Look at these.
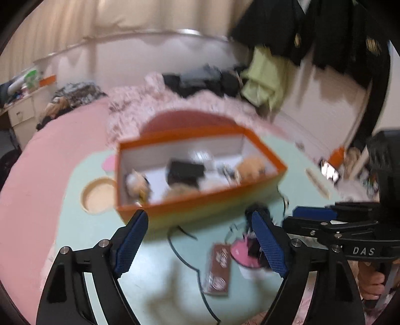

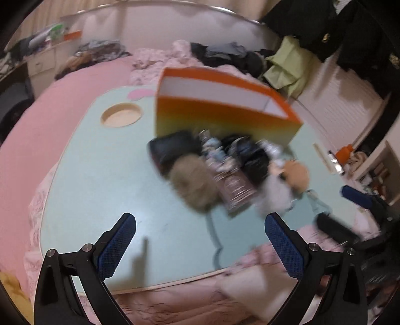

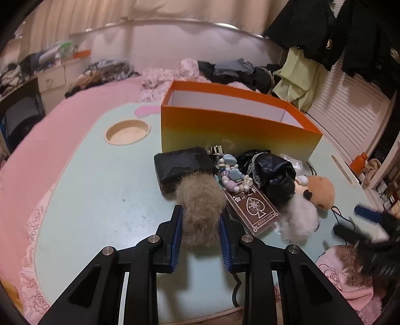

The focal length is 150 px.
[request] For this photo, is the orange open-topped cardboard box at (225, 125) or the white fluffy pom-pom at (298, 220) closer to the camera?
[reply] the white fluffy pom-pom
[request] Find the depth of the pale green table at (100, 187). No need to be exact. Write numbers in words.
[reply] one hundred forty-eight millimetres
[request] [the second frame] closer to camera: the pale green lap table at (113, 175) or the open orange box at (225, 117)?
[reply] the pale green lap table
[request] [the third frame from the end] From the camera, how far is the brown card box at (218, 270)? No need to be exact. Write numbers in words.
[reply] one hundred fifty-one millimetres
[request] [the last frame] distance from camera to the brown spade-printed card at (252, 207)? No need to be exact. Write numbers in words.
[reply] one hundred thirty-three millimetres
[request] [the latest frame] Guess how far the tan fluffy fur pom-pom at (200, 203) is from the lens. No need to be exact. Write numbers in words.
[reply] one hundred seventeen millimetres
